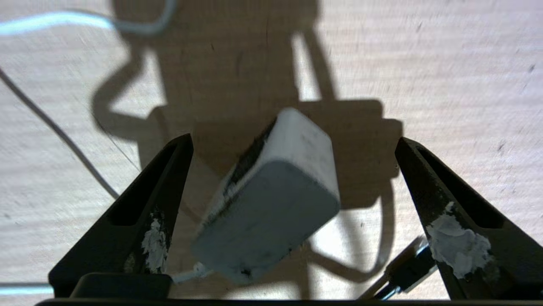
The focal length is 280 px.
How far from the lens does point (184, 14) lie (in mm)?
120

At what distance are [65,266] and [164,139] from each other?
77 mm

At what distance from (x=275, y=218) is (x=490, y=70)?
0.421 feet

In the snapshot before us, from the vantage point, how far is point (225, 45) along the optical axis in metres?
0.124

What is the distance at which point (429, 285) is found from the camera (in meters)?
0.162

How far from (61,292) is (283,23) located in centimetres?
12.0

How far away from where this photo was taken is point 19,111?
0.127m

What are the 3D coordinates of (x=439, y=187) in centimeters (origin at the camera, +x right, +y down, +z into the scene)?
(5.5, 1.0, 9.0)

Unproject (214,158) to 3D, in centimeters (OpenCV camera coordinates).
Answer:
(-2.8, 0.1, 13.6)

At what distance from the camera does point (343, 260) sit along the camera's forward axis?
154mm

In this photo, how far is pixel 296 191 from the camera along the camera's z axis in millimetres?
83

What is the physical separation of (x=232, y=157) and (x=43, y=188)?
0.311ft

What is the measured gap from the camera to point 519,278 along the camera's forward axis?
0.062 metres

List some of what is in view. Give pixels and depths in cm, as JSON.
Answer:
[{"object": "adapter", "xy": [275, 191], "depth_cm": 8.3}]

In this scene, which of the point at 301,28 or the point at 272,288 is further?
the point at 272,288

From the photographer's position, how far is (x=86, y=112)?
0.129m
